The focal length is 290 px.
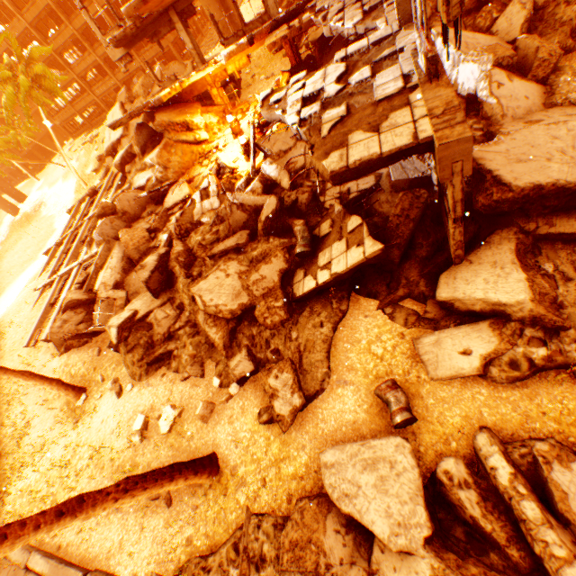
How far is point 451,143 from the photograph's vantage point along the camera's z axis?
4137 mm

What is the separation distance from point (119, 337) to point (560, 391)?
1173 centimetres

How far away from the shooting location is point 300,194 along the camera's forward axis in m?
9.86

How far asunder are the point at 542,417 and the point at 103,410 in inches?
493

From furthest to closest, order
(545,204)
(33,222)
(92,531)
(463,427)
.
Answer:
(33,222) → (92,531) → (545,204) → (463,427)

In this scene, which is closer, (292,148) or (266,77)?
(292,148)

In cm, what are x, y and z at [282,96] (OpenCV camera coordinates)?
(-16, -524, 789)

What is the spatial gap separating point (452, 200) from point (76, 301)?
17.1 meters

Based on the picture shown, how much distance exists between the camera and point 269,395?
23.3 feet

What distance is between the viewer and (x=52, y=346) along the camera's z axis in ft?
52.3

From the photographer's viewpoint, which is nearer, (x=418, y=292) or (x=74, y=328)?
(x=418, y=292)

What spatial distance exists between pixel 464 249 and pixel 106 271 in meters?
15.3

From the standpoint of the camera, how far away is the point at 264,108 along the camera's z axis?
816cm

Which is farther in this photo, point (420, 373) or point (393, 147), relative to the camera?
point (420, 373)

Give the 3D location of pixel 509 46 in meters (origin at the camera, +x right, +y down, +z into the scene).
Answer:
(7.76, -8.46, 10.08)

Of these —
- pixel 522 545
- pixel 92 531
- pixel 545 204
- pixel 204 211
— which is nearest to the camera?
pixel 522 545

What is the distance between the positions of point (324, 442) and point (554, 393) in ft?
15.1

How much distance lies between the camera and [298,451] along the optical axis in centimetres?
662

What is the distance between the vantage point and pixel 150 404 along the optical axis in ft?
29.8

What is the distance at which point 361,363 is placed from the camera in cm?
703

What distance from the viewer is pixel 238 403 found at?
7840mm

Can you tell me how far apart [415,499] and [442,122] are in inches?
237

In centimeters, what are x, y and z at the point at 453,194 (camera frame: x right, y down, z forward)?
(278, -157, 485)
